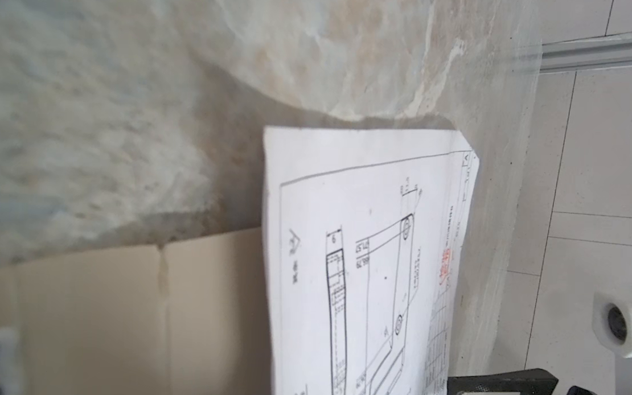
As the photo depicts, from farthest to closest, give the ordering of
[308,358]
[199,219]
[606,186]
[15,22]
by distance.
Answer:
1. [606,186]
2. [308,358]
3. [199,219]
4. [15,22]

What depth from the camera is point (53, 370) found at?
0.154 feet

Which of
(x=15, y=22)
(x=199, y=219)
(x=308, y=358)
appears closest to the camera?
(x=15, y=22)

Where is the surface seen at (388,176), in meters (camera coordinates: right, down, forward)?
(0.025, -0.006, 0.139)

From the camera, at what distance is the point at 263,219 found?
0.253 ft

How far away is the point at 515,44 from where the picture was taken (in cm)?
38.4

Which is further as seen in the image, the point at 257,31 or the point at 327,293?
the point at 327,293

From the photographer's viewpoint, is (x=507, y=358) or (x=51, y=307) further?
(x=507, y=358)

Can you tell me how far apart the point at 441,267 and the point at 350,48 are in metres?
0.151

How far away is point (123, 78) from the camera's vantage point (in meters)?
0.057

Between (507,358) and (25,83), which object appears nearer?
(25,83)

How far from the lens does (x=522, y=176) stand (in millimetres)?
627

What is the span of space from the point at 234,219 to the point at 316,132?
31 mm

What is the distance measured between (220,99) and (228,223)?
2.2 cm

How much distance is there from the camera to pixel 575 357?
604mm

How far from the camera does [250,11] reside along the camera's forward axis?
7.9 cm

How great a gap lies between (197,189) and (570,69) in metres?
0.723

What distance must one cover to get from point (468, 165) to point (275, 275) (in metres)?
0.208

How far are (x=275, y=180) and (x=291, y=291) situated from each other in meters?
0.025

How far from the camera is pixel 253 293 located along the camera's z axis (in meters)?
0.079

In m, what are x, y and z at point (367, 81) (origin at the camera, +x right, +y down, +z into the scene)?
(0.015, -0.032, 0.125)

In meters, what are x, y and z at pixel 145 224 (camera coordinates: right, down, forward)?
(-0.028, 0.004, 0.059)

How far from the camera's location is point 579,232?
2.035ft
